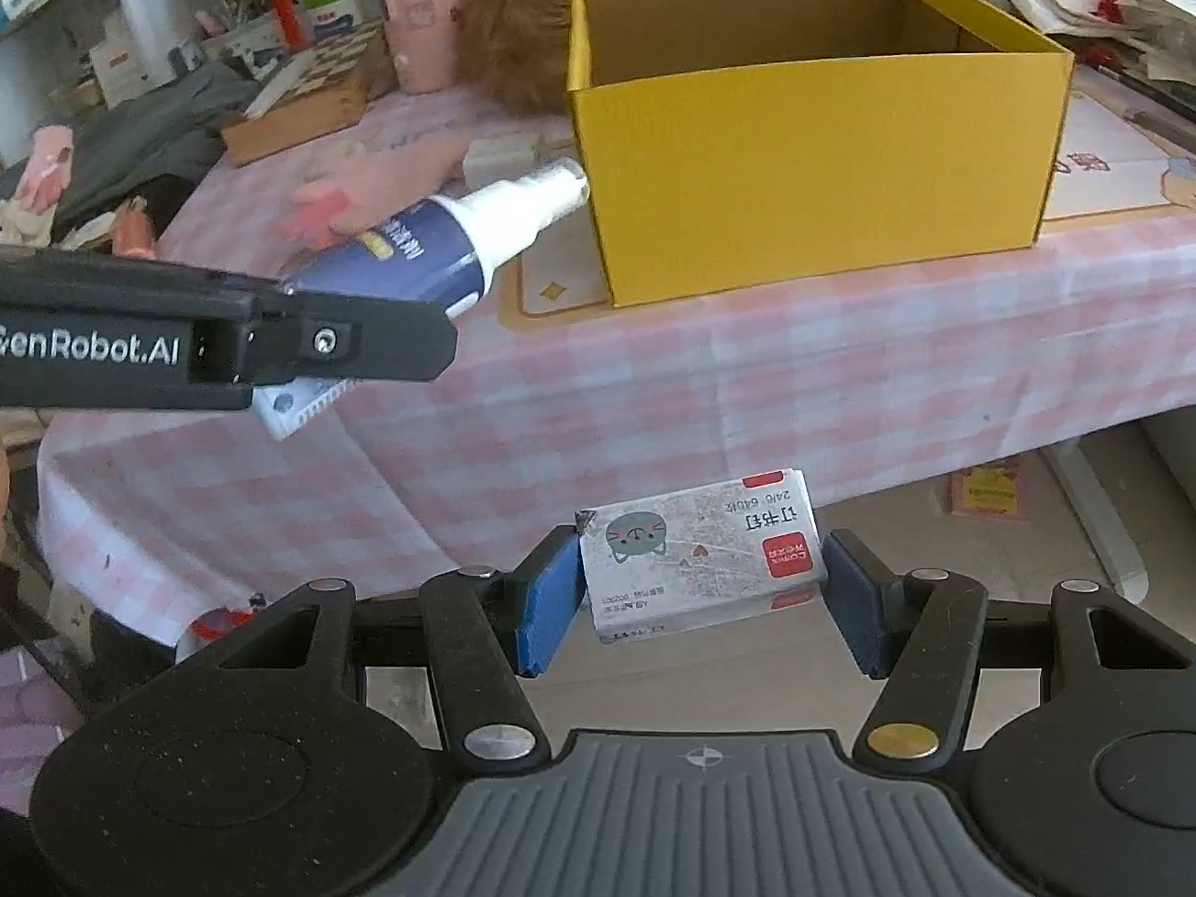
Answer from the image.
**Is this statement false or true: the yellow box @ column 821, row 117 is larger than the small staple box @ column 734, row 548 in real life?**
True

**Suppose you set the small staple box @ column 734, row 548 and the yellow box @ column 821, row 117 one over the other. Which one could fully conceal the other beneath it, the yellow box @ column 821, row 117 or the small staple box @ column 734, row 548?**
The yellow box

**If the image is split into two equal columns numbered 0 and 1 from the left, which holds the yellow box @ column 821, row 117, column 1 or column 0?**
Column 1

**Which way should the wrist camera pan, left or right, to push the pink fluffy glove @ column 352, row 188 out of the image soonest?**
Right

